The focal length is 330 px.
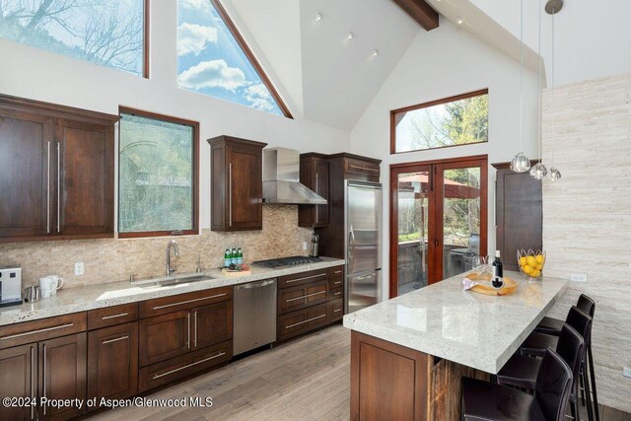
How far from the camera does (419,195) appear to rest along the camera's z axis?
5141 millimetres

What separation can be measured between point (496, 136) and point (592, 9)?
1.66 m

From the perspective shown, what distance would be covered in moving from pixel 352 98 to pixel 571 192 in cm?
339

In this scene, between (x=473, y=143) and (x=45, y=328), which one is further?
(x=473, y=143)

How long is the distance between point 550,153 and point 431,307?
2.10 metres

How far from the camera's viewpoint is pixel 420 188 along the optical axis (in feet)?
16.8

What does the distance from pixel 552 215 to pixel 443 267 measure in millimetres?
1956

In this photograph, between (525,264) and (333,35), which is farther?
(333,35)

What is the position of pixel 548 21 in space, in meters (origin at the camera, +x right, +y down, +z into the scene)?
(2.20, -1.79, 3.08)

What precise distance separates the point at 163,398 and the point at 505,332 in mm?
2803

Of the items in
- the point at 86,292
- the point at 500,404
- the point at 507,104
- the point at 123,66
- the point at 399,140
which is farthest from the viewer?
the point at 399,140

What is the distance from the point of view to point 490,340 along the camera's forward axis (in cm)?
168

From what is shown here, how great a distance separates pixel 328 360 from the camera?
3.64m

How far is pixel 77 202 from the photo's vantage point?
8.98 feet

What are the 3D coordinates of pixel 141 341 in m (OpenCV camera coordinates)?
(-1.50, 1.13, 2.81)

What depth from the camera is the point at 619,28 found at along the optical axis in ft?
9.16

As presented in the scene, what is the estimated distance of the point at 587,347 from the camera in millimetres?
2320

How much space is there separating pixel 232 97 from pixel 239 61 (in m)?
0.52

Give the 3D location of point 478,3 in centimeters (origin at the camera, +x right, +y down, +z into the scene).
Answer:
(166, -211, 332)

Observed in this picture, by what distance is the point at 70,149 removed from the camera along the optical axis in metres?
2.70

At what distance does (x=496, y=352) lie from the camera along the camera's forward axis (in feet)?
5.04

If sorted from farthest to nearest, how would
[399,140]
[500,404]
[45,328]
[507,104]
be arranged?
1. [399,140]
2. [507,104]
3. [45,328]
4. [500,404]

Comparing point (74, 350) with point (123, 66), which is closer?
point (74, 350)
